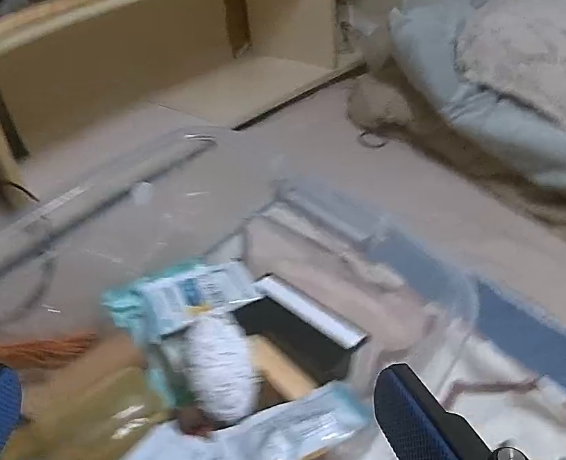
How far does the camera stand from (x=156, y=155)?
32.2 cm

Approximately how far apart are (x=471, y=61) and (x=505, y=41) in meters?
0.074

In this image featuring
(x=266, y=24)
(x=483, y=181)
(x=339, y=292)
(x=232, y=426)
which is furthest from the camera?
(x=266, y=24)

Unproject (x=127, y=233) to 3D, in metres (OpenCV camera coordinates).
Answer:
(-0.126, 0.002, 0.331)

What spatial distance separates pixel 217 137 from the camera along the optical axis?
0.337 meters

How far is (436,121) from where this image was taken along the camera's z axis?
2.178 feet

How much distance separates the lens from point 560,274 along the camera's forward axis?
51.6 centimetres

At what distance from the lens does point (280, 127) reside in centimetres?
76.9

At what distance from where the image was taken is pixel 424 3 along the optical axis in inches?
38.85

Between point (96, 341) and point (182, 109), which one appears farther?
point (182, 109)

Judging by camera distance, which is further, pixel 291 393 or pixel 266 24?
pixel 266 24

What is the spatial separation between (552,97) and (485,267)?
0.948ft

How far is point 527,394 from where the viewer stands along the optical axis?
0.352 meters

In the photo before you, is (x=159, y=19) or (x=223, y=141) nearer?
(x=223, y=141)

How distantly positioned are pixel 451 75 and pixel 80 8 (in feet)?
1.774

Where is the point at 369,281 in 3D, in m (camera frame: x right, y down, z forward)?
(0.098, 0.056, 0.470)

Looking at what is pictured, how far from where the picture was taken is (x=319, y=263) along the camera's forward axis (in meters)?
0.487

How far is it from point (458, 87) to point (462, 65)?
1.83 inches

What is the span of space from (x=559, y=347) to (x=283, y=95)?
2.136 feet

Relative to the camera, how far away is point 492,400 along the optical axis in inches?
14.55

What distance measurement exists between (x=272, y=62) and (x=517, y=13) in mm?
571

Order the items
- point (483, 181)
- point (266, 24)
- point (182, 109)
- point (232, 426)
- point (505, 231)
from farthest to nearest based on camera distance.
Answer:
point (266, 24) > point (182, 109) > point (483, 181) > point (505, 231) > point (232, 426)

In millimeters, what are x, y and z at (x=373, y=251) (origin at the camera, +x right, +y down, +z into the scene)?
(66, 15, 303)
